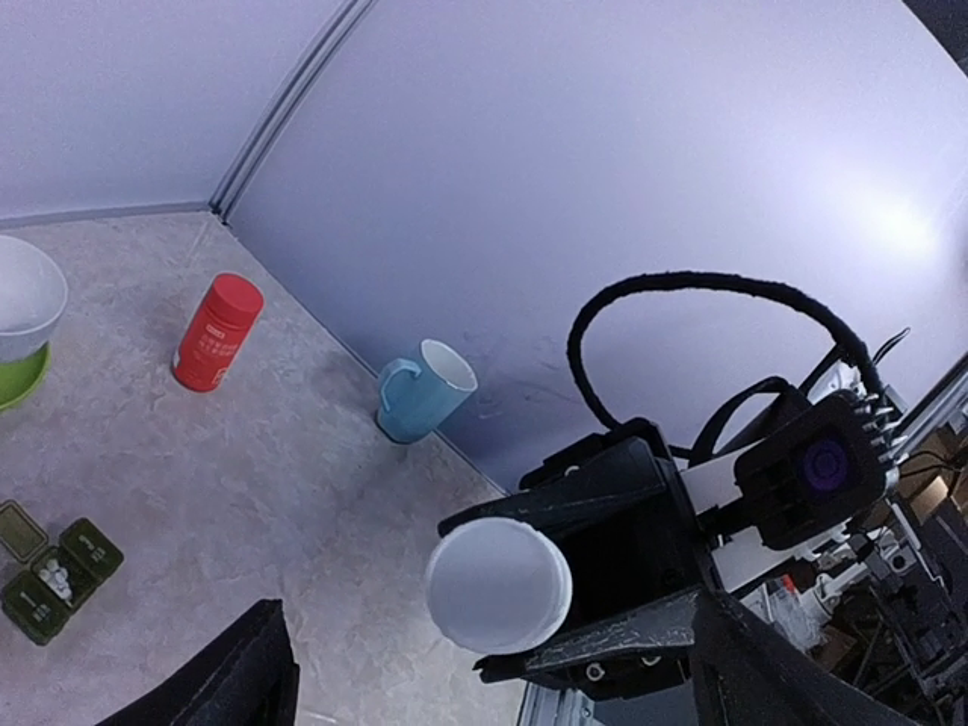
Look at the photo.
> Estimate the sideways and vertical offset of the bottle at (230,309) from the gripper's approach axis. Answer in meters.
Move 0.215 m left and 0.054 m down.
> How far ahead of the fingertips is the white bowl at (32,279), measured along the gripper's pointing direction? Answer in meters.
The white bowl at (32,279): 0.258 m.
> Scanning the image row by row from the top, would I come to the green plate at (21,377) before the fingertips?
Yes.
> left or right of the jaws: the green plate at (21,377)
I'd say left.
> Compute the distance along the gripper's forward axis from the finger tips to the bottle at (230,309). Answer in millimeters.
Approx. 333 mm.
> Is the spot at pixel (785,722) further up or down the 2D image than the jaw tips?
The spot at pixel (785,722) is further down in the 2D image.
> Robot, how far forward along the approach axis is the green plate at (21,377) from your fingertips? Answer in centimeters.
The green plate at (21,377) is 21.0 cm ahead.
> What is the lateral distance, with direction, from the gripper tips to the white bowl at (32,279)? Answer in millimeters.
368 mm left.
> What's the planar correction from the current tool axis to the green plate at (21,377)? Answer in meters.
You'd move 0.361 m left and 0.057 m down.
